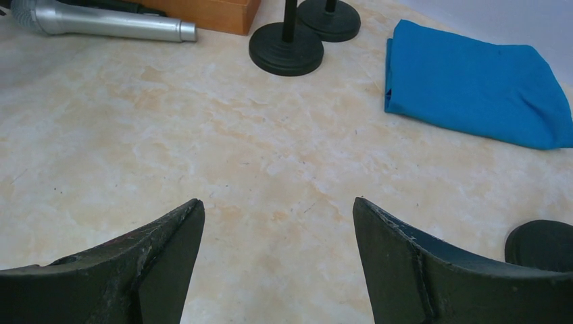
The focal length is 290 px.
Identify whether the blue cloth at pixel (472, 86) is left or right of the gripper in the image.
right
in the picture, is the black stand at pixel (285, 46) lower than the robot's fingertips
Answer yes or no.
no
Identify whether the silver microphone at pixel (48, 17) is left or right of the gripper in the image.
left
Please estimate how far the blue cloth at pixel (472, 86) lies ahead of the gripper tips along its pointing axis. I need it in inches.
approx. 10.7 in
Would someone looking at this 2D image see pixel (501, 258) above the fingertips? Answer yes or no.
no
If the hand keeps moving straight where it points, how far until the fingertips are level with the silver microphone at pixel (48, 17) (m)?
approx. 0.320 m
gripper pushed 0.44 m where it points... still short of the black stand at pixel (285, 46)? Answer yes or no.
no
